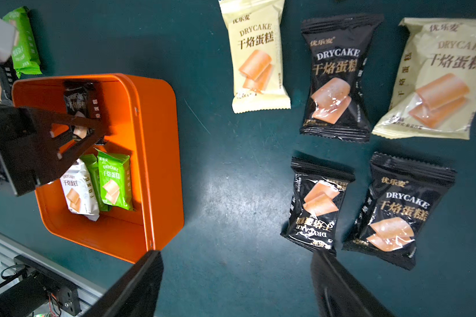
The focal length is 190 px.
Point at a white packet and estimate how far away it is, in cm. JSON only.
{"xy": [75, 181], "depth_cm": 25.5}
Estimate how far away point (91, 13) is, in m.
0.244
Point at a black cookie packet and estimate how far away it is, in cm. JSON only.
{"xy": [409, 187], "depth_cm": 14.8}
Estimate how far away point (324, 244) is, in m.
0.181
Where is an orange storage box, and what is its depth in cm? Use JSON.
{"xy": [137, 102], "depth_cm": 17.7}
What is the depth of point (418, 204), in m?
0.147
